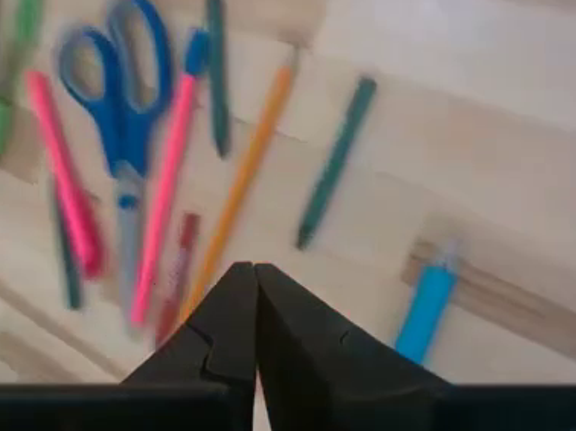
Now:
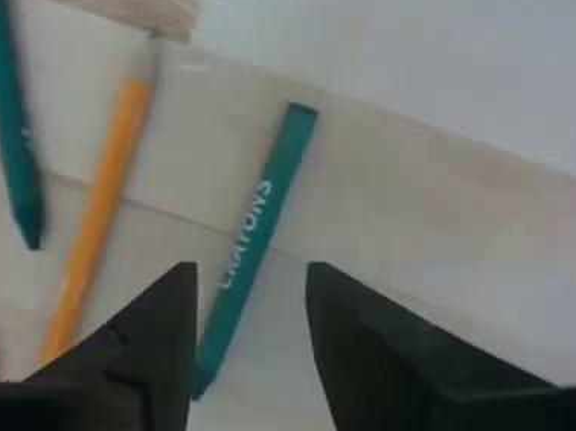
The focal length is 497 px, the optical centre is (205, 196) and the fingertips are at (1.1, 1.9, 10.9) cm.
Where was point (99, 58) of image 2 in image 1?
[267, 59]
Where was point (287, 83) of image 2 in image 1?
[361, 68]
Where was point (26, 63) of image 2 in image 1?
[229, 62]
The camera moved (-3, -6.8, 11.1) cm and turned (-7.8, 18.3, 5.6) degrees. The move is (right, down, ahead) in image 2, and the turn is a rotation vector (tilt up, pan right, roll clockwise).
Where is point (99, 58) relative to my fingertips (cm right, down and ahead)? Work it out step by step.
Match in image 1: (267, 59)
Lens distortion: small
Without the rotation = (267, 59) rotated by (7.8, -18.3, -5.6) degrees = (87, -18)
Shift in y = -18 − 58 = -76 px
Pixels from centre = -18 − 196 = -214 px
Depth = (focal length × move down − pixels from centre × move ahead) ÷ shift = (497 × (-6.8) − (-214) × 11.1) ÷ (-76) = (-3379.6 − (-2375.4)) ÷ (-76) = -1004.2 ÷ (-76) = 13.2 cm
Right of the camera = (x − centre x) × depth ÷ focal length = (99 − 205) × 13.2 ÷ 497 = -2.8 cm
Down from the camera = (y − centre y) × depth ÷ focal length = (58 − 196) × 13.2 ÷ 497 = -3.7 cm
Offset = (right, down, depth) − fingertips = (-2.8, -3.7, 13.2) − (1.1, 1.9, 10.9) = (-3.9, -5.6, 2.3) cm
Would closing now pinch that exact spot? no
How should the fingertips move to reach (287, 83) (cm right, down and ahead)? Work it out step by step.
Match in image 1: (361, 68)
Lens distortion: small
Without the rotation = (361, 68) rotated by (7.8, -18.3, -5.6) degrees = (184, -7)
Shift in x = 184 − 287 = -103 px
Pixels from centre = 184 − 205 = -21 px
Depth = (focal length × move right − pixels from centre × move ahead) ÷ shift = (497 × (-3) − (-21) × 11.1) ÷ (-103) = (-1491 − (-233.1)) ÷ (-103) = -1257.9 ÷ (-103) = 12.2 cm
Right of the camera = (x − centre x) × depth ÷ focal length = (287 − 205) × 12.2 ÷ 497 = 2.0 cm
Down from the camera = (y − centre y) × depth ÷ focal length = (83 − 196) × 12.2 ÷ 497 = -2.8 cm
Offset = (right, down, depth) − fingertips = (2.0, -2.8, 12.2) − (1.1, 1.9, 10.9) = (0.9, -4.7, 1.3) cm
Would closing now pinch that exact spot? no
